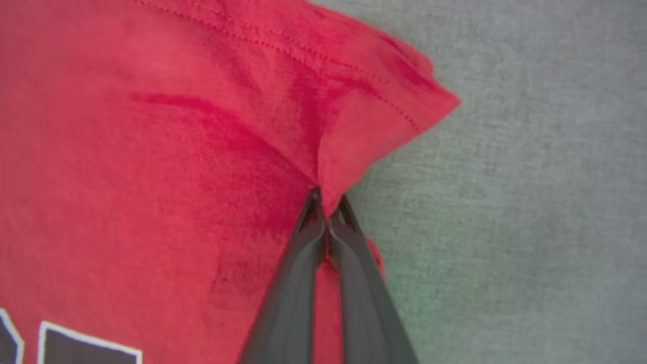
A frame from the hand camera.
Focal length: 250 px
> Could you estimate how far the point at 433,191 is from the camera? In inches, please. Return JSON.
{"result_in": 3.6}
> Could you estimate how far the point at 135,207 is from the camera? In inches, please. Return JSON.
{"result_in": 3.8}
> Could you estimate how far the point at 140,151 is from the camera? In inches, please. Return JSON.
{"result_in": 3.9}
